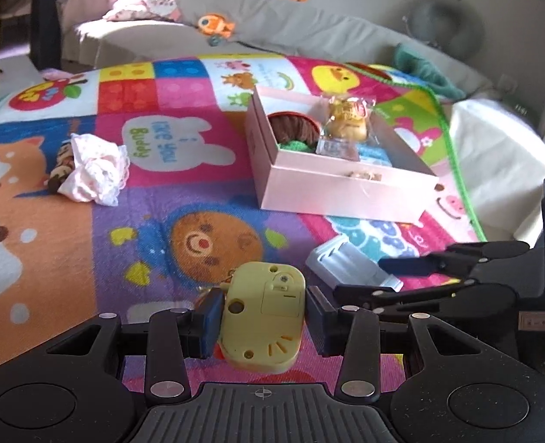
Would the surface at (282, 156) be farther from the viewpoint than the surface at (421, 181)?
Options: No | Yes
-> No
Find how much deeper the surface at (487, 7) is than the surface at (313, 322) in this image.
Options: 165.9 centimeters | 77.1 centimeters
-> 77.1 centimeters
Guess how far the surface at (11, 305) is from the lens.
Options: 3.4 centimeters | 16.5 centimeters | 7.5 centimeters | 1.5 centimeters
-> 16.5 centimeters
Compare the surface at (170, 174) with the surface at (356, 260): which one is closer to the camera?
Options: the surface at (170, 174) | the surface at (356, 260)
-> the surface at (356, 260)
